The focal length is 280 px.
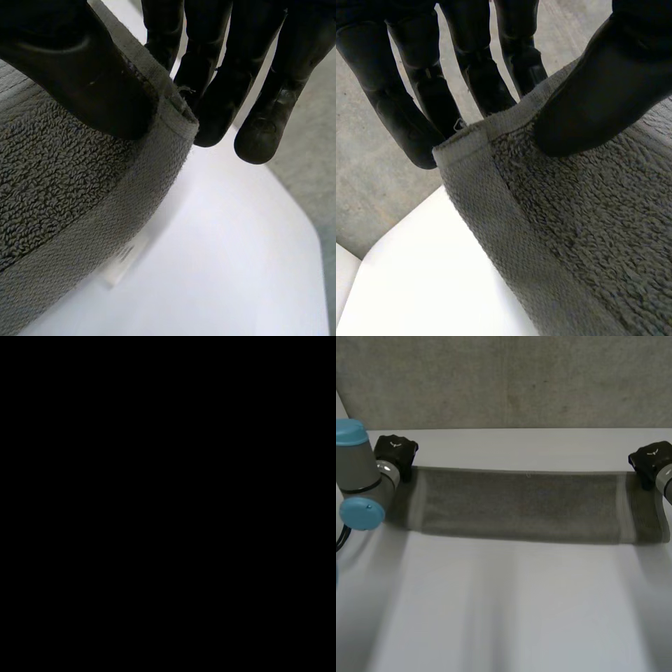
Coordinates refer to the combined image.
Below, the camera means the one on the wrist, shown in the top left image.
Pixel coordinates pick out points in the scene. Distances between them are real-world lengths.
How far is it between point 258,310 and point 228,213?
0.111 metres

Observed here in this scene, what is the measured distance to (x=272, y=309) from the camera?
289mm

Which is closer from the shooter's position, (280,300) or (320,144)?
(280,300)

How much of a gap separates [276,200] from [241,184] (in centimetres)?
10.5

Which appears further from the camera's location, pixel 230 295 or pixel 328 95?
pixel 328 95

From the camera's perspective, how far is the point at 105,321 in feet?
0.533

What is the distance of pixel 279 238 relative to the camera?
40.0 centimetres

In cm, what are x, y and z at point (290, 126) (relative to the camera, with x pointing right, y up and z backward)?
(22.3, 7.6, -50.0)

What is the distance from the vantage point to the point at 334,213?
0.523 m

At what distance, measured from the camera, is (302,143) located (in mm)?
502

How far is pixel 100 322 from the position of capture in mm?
159

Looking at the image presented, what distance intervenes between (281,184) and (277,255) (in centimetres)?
21.3

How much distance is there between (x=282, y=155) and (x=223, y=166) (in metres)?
0.182

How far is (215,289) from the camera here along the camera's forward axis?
0.246m

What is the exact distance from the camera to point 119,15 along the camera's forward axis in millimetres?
454

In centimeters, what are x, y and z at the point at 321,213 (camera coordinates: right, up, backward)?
(29.9, -8.9, -53.3)

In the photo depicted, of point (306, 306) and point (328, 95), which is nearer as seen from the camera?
point (306, 306)
